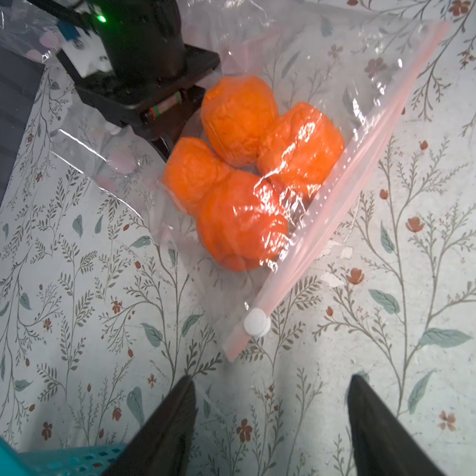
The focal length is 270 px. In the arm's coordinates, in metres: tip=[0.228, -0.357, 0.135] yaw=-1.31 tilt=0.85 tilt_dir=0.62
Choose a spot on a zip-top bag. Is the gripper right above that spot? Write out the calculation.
Zip-top bag: at (337, 102)
Where the gripper would land: (330, 357)
Offset right in the image ≈ 0.024 m
Offset up in the image ≈ 0.208 m
Image right, in the arm's axes = (cos(yaw), sin(yaw)) = (cos(-1.31), sin(-1.31)) = (0.258, -0.966)
Image up, in the arm's axes = (-sin(yaw), cos(yaw)) = (0.966, 0.258)
Move = offset right × image right + offset up × image up = 0.024 × (0.258, -0.966) + 0.208 × (0.966, 0.258) = (0.207, 0.030) m
New position = tip + move = (0.228, -0.357) + (0.207, 0.030) = (0.435, -0.327) m
Length of the move = √(0.207² + 0.030²) = 0.209 m
Lined up (within 0.02 m)? 0.209 ≥ 0.02, so no
